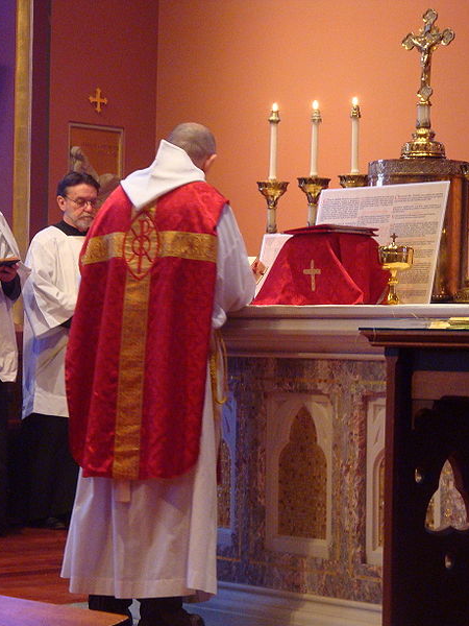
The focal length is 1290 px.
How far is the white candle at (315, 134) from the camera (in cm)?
497.3
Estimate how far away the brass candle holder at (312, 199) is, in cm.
500.0
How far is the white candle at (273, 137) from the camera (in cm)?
496.9
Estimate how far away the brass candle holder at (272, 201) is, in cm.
498.0
